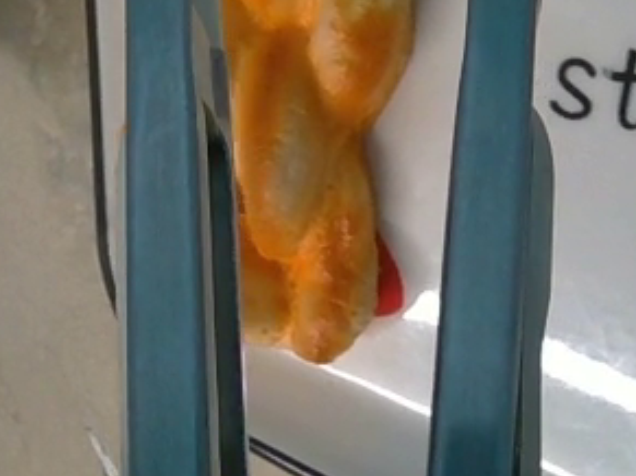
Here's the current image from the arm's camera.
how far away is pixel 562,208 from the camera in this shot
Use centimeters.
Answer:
Approx. 16.2 cm
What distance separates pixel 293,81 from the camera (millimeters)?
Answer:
Approx. 170 mm
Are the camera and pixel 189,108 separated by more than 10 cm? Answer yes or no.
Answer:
No
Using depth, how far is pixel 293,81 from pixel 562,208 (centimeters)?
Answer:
Approx. 5.8 cm
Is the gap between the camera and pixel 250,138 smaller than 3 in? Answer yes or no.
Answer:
No
